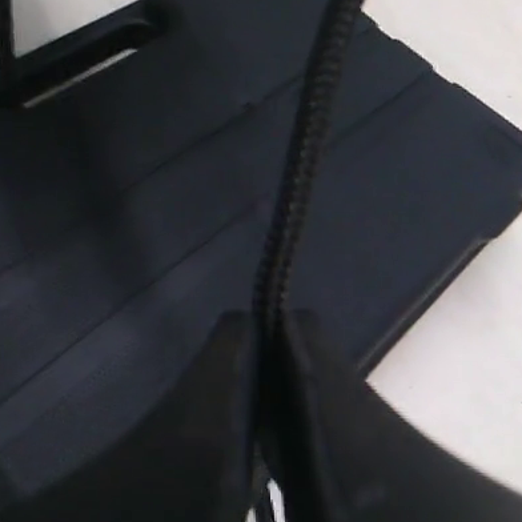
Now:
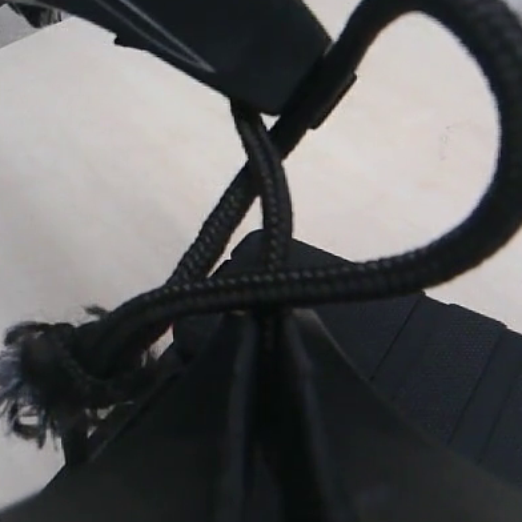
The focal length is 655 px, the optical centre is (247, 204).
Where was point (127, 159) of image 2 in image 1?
out of view
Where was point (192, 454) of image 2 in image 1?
on the gripper
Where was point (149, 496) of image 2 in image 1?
on the gripper
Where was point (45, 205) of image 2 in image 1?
out of view
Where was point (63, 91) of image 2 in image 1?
out of view
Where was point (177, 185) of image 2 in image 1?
out of view
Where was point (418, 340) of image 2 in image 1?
[357, 57]
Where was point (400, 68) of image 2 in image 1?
out of view
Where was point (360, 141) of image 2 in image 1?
out of view
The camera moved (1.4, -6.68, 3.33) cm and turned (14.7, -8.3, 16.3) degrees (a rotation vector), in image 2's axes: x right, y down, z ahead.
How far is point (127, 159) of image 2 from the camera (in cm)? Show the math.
Match in image 1: out of view, so can't triangulate
Depth by eye ≈ 50.4 cm
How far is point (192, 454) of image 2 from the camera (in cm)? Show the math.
Match in image 1: it moves with the camera, so can't triangulate
Depth by eye ≈ 7.2 cm
